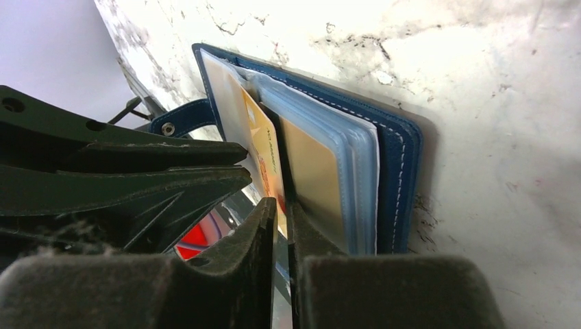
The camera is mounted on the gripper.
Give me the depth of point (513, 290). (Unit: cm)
Roughly 7.8 centimetres.
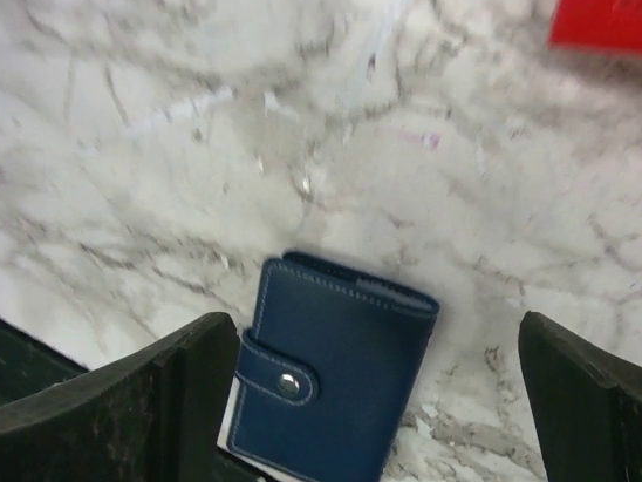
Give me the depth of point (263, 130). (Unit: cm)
Roughly 22.5 centimetres.
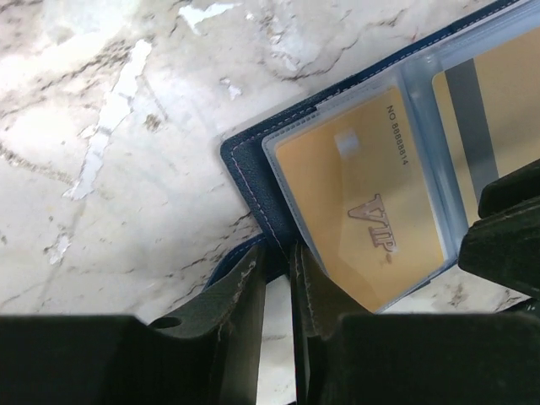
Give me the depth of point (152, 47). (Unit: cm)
Roughly 12.6 centimetres.
